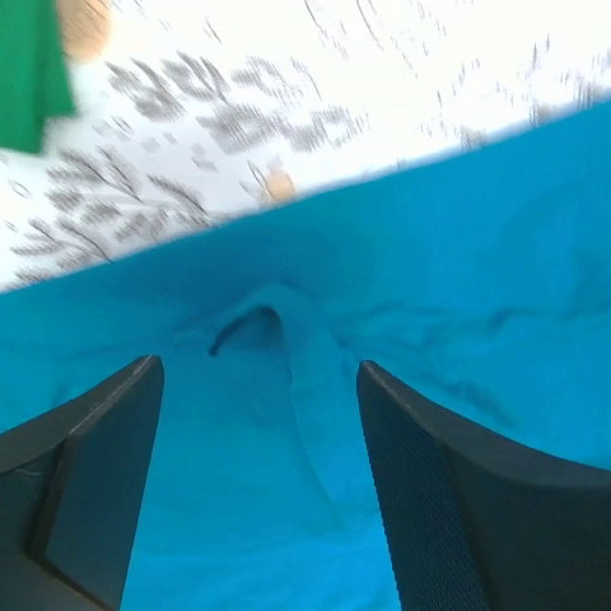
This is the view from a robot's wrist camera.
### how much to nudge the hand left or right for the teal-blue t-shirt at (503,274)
Right 0.102 meters.

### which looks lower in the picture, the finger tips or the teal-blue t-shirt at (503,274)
The finger tips.

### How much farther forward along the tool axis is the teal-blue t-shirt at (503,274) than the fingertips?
Around 0.062 meters.

